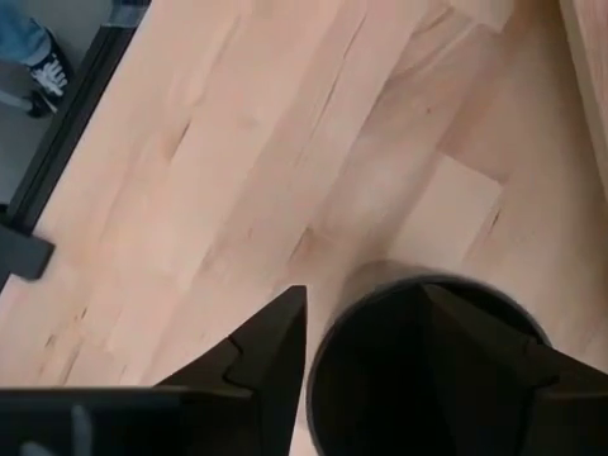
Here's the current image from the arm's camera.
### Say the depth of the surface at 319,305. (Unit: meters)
0.255 meters

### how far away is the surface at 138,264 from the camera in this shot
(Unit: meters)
0.265 meters

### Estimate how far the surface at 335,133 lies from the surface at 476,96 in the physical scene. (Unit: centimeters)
8.8 centimeters

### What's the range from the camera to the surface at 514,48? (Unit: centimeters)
23.8 centimeters

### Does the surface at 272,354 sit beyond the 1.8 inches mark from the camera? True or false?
true

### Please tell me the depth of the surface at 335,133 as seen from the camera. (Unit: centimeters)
25.0 centimeters

